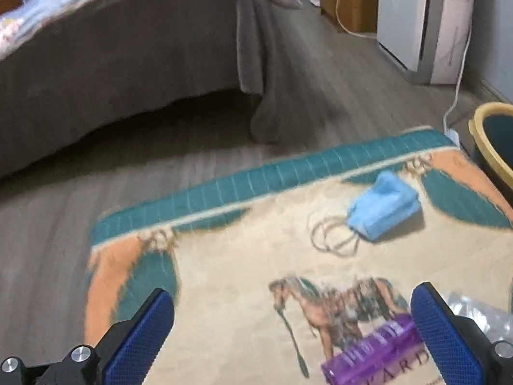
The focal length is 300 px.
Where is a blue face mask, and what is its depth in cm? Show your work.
Position in the image: (383, 204)
Opposite edges: (363, 191), (399, 225)
Size in the image = √((399 - 363)² + (225 - 191)²) = 50 px
Actual size ≈ 5.3 cm
Depth = focal length · actual size / size in the image = 300 · 5.3 / 50 = 31.8 cm
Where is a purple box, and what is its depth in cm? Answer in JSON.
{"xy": [373, 354], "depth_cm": 20.1}
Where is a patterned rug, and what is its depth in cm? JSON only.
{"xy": [245, 264], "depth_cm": 29.0}
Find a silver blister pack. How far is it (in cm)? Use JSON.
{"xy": [489, 318], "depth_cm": 21.2}
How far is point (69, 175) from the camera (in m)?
0.757
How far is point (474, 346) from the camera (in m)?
0.066
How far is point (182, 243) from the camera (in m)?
0.303
